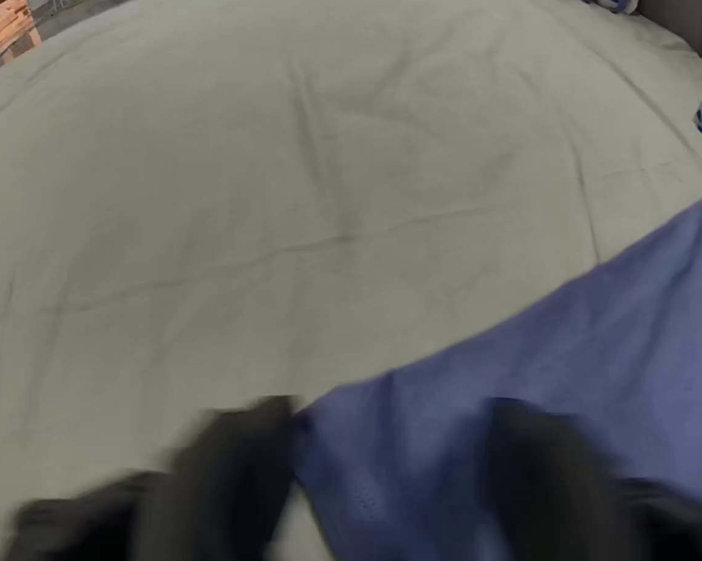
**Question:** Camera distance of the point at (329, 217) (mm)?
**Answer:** Approximately 166 millimetres.

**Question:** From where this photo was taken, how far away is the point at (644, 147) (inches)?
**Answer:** The camera is 7.8 inches from the point at (644, 147).

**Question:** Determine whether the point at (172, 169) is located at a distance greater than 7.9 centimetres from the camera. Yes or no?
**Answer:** Yes.

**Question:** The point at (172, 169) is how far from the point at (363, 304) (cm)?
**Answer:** Around 14.5 centimetres.

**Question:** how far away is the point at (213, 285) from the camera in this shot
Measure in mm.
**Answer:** Estimated at 149 millimetres.

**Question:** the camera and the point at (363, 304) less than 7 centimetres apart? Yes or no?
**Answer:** No.

